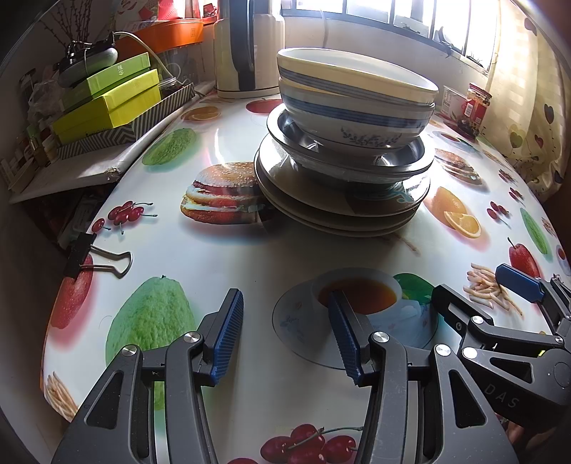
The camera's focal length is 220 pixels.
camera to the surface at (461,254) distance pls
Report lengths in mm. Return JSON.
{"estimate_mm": 146}
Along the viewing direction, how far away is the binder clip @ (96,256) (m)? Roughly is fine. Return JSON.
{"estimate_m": 0.14}
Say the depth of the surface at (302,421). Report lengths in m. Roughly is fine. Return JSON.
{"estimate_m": 0.09}
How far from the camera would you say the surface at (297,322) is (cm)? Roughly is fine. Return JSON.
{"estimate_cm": 12}
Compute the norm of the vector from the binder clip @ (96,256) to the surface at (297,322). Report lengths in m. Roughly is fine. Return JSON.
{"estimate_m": 0.18}
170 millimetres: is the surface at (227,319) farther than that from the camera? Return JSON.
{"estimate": false}
